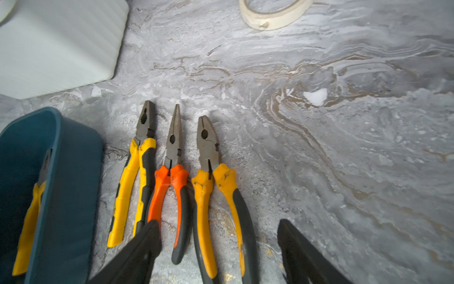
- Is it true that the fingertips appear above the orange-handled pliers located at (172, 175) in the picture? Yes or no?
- no
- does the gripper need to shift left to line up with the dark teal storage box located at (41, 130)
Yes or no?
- yes
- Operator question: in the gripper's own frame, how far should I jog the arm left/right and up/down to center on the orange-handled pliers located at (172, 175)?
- left: 2.1 inches, down: 1.0 inches
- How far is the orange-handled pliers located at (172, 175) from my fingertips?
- 3.9 inches
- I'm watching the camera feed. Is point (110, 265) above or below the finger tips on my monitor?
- below
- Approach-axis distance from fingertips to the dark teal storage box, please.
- 6.5 inches
